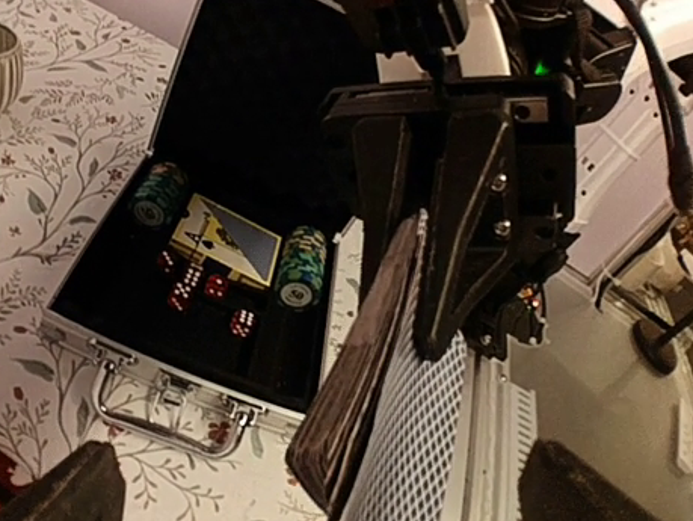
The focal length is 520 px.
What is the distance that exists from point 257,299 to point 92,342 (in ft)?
0.509

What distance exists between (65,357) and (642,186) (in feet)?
2.557

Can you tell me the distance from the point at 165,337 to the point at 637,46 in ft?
1.219

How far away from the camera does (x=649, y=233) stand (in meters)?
0.731

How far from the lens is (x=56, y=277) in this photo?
1.144ft

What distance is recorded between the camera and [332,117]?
7.41 inches

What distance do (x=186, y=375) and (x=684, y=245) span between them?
4.396ft

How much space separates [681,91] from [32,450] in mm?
594

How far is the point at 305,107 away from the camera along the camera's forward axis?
1.317 ft

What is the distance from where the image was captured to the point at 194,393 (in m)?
0.329

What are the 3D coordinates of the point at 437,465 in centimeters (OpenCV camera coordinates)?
(2.5, 5.6, 13.3)

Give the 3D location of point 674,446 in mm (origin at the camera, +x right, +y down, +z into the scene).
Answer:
(475, 278, 617)

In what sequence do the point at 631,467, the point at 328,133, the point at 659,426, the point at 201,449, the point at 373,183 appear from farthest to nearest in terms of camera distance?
the point at 659,426 → the point at 631,467 → the point at 201,449 → the point at 328,133 → the point at 373,183

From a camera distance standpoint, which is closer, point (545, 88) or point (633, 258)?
point (545, 88)

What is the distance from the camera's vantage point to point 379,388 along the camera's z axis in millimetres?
118

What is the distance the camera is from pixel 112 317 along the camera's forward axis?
328 mm

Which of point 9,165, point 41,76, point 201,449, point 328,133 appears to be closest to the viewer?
point 328,133

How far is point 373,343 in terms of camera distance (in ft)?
0.404

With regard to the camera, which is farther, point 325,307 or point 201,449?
point 325,307

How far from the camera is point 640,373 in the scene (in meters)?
0.707

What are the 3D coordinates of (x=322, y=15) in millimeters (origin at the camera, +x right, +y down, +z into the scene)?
(-16, -175, 341)

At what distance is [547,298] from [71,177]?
624 millimetres

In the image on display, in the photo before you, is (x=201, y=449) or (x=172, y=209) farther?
(x=172, y=209)
